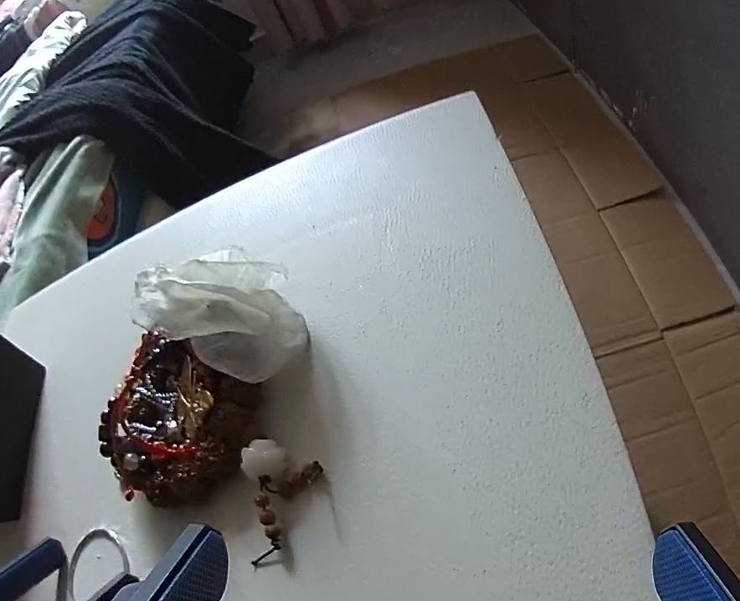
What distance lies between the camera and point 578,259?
2.422 feet

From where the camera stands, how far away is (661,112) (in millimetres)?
697

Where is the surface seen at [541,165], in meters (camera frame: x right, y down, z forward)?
(0.302, -0.254, 0.882)

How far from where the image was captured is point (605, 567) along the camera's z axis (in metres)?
0.14

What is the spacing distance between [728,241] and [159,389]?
725mm

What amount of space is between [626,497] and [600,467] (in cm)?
1.4

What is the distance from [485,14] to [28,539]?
1.56 meters

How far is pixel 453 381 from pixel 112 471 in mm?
190

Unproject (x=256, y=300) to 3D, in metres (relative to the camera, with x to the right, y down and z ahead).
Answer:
(-0.050, -0.001, 0.225)

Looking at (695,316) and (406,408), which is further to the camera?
(695,316)

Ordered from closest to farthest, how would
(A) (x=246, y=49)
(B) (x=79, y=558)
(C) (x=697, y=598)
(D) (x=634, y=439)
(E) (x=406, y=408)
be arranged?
(C) (x=697, y=598), (E) (x=406, y=408), (B) (x=79, y=558), (D) (x=634, y=439), (A) (x=246, y=49)

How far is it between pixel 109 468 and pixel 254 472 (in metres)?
0.11

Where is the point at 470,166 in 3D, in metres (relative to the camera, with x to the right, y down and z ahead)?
(0.051, -0.073, 0.267)

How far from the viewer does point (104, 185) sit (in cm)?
64.4

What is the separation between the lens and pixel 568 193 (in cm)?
82.2

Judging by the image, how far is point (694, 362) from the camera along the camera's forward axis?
58.1 centimetres

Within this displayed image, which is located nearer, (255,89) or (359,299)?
(359,299)

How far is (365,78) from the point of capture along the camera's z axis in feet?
4.24

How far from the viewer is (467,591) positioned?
0.493 feet

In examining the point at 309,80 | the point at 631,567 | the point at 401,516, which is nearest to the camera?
the point at 631,567

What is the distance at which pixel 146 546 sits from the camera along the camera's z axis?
21.1 cm

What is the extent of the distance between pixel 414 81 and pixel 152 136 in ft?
2.31

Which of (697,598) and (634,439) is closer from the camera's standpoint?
(697,598)
